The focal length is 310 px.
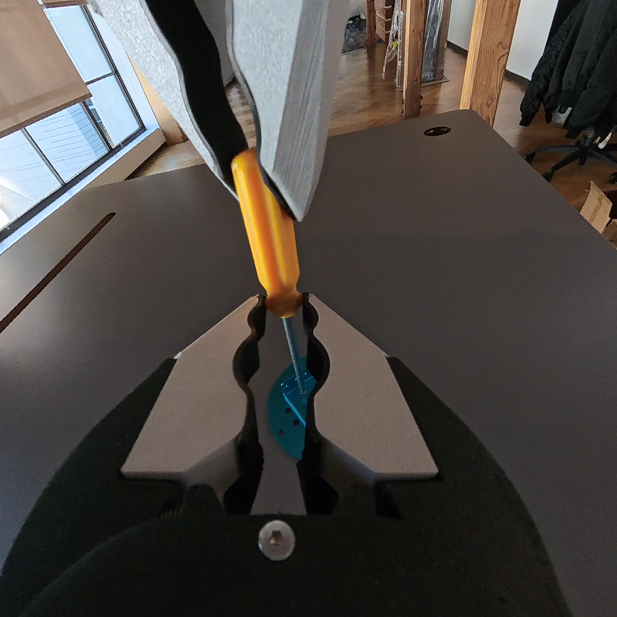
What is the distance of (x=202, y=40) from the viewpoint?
89 millimetres

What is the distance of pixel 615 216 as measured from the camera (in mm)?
1944

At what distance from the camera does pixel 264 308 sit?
12.4 centimetres

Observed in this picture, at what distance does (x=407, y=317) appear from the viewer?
236 millimetres

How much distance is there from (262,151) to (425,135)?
0.47 meters

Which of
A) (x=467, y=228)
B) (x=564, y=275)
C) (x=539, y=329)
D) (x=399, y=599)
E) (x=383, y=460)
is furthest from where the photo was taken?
(x=467, y=228)

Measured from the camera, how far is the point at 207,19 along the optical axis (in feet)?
0.31

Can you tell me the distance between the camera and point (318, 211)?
0.38 metres

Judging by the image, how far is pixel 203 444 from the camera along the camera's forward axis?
66mm

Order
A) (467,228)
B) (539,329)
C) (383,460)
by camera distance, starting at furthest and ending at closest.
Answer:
(467,228) → (539,329) → (383,460)

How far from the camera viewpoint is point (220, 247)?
1.186ft

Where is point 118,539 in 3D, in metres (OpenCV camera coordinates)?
(-0.031, 0.038, 0.046)

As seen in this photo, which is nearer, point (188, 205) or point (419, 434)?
point (419, 434)

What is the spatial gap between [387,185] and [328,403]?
0.37m

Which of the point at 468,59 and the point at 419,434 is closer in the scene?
the point at 419,434

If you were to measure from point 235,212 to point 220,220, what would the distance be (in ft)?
0.08

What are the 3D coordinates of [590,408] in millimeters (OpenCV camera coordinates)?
(147, 54, 170)

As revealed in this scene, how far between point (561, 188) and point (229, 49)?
3054mm

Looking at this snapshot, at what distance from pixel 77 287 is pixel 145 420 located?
0.38 meters

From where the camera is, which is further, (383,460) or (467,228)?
(467,228)

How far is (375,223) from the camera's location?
335 millimetres

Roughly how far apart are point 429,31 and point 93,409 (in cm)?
619.3

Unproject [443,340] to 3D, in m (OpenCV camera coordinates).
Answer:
(0.090, 0.023, 0.215)
